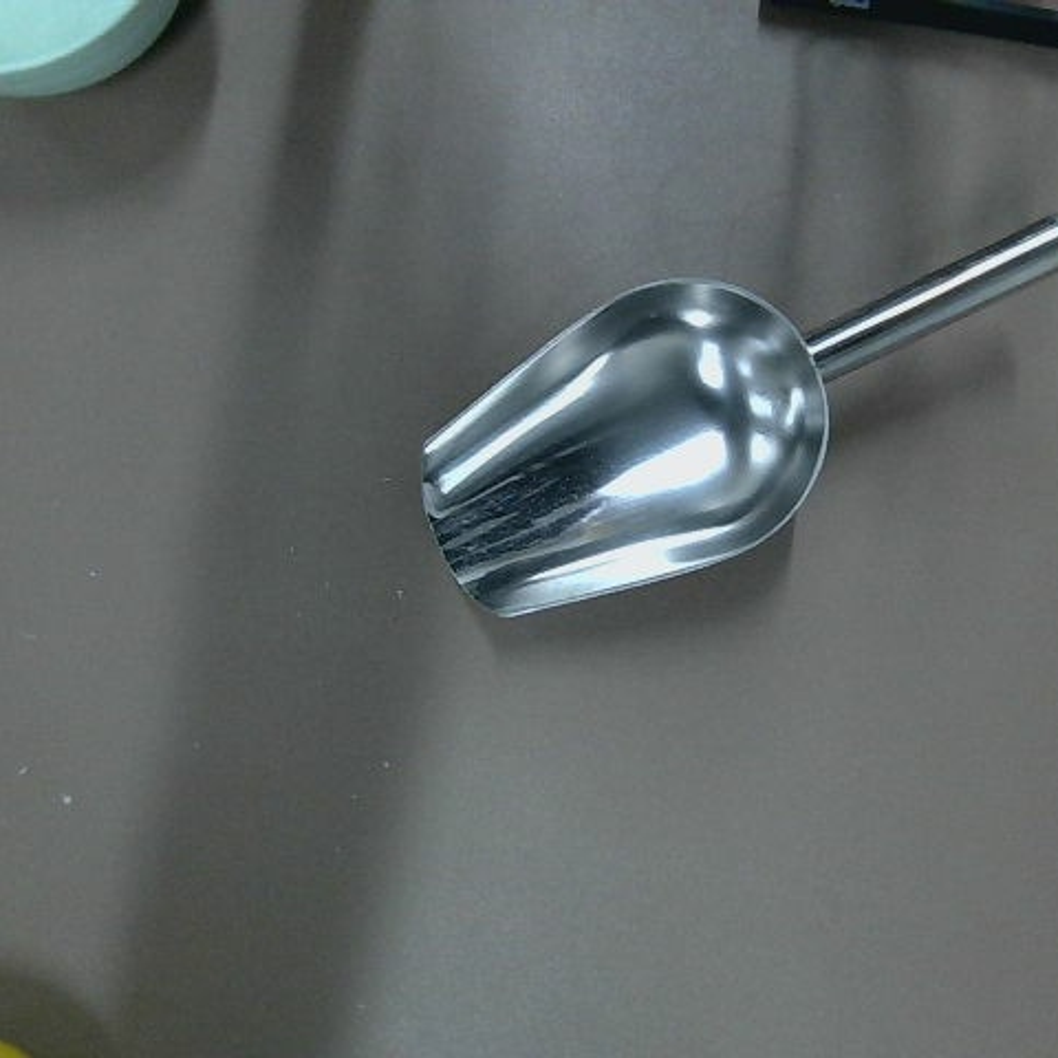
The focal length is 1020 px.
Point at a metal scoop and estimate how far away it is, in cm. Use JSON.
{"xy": [629, 452], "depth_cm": 35.9}
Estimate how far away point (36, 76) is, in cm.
34.9
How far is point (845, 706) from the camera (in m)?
0.377
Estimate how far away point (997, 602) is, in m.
0.379
